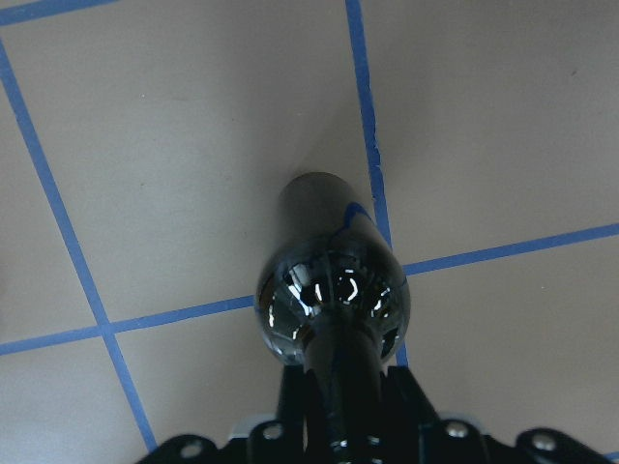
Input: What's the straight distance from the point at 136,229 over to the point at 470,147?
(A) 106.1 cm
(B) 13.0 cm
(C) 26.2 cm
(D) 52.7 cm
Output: C
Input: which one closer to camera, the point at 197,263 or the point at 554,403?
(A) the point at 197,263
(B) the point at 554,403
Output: A
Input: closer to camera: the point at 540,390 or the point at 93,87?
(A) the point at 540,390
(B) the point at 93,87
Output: B
